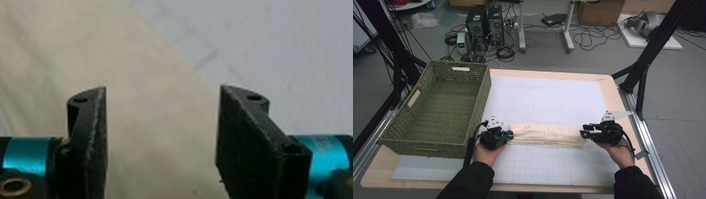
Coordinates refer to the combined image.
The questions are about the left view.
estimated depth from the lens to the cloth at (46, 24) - 8.0 inches
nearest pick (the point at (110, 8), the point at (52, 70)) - the point at (52, 70)
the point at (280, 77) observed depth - 7.2 inches
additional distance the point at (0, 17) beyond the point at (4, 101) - 1.2 inches
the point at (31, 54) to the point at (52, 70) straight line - 0.7 inches
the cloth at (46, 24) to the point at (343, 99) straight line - 5.7 inches
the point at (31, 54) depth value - 7.6 inches
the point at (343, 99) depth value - 6.9 inches
